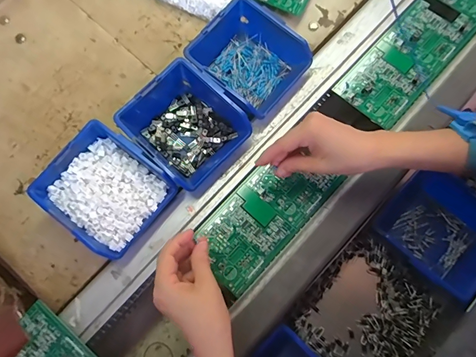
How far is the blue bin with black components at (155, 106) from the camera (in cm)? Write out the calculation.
Endpoints: (145, 85), (224, 161)
True size ≈ 14.1 cm
Size in the image = √((224 - 145)² + (161 - 85)²) = 110 px
Focal length ≈ 350 px
Distance from the camera = focal length × true size / size in the image = 350 × 14.1 / 110 = 44.9 cm
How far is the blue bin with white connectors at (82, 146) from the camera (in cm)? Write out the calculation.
Endpoints: (60, 151), (146, 230)
True size ≈ 14.4 cm
Size in the image = √((146 - 60)² + (230 - 151)²) = 117 px
Distance from the camera = focal length × true size / size in the image = 350 × 14.4 / 117 = 43.1 cm
